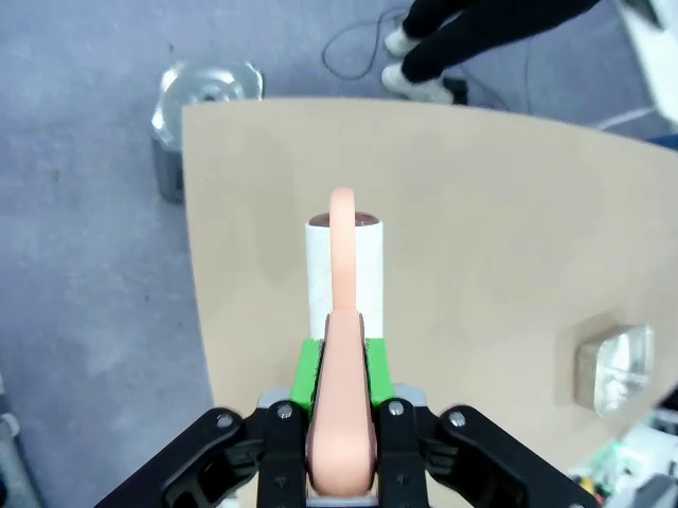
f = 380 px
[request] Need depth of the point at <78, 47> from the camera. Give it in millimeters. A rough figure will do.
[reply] 1039 mm.
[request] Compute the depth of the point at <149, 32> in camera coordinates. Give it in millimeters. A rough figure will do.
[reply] 1129 mm.
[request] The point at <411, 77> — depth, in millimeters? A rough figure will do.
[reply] 1304 mm.
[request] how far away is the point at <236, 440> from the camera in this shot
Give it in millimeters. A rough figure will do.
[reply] 98 mm.
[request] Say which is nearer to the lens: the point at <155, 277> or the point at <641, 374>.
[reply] The point at <641, 374>.
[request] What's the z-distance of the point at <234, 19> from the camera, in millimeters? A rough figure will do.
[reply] 1231 mm.
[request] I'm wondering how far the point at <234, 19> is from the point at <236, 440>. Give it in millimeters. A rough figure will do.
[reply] 1532 mm.
